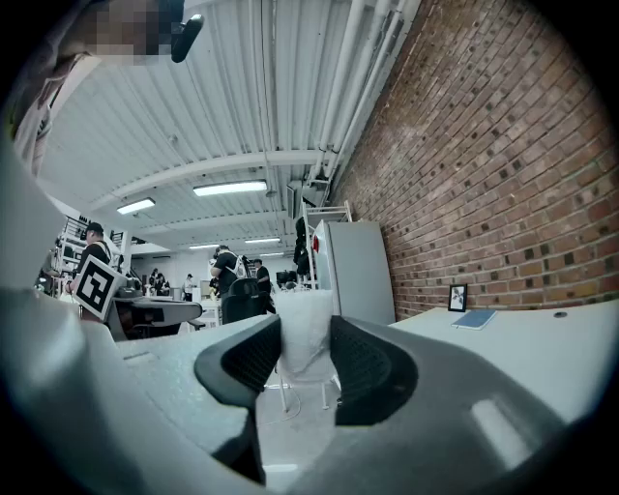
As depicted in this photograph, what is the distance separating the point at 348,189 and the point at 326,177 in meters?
0.452

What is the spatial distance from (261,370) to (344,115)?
1.799m

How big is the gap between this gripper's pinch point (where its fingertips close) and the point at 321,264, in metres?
1.215

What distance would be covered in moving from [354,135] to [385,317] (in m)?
1.915

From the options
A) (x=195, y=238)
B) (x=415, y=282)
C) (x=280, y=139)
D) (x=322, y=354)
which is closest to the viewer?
(x=322, y=354)

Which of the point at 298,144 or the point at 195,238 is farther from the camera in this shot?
the point at 195,238

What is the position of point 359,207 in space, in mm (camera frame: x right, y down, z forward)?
(636, -462, 1710)

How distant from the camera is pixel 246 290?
1.113 metres

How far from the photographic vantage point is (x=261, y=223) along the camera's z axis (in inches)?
150.29

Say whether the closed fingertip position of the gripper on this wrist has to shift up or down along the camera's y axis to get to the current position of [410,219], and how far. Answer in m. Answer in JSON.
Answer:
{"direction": "up", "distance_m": 0.240}

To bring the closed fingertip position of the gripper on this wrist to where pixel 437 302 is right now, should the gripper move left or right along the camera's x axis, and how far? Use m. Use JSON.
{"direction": "right", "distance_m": 0.852}

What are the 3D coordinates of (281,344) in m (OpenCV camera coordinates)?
(-0.018, 0.072, 0.094)

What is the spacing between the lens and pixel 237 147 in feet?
5.785

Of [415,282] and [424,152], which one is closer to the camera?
[424,152]

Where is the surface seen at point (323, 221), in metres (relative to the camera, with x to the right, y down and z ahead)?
(0.133, -0.189, 1.180)

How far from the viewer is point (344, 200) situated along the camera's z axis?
2111 mm

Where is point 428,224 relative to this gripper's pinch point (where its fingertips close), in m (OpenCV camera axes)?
(0.803, -0.186, 0.691)

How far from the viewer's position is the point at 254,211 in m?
3.547

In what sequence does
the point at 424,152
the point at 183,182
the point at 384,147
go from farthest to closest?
1. the point at 183,182
2. the point at 384,147
3. the point at 424,152

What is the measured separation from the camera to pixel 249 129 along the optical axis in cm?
155.5

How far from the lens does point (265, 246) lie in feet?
13.548

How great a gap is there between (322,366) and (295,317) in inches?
1.94

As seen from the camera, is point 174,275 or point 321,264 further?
point 174,275

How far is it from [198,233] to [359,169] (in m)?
4.265

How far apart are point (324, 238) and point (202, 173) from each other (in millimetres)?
2094

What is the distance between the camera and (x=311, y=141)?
6.156ft

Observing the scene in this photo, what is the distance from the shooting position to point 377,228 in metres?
1.244
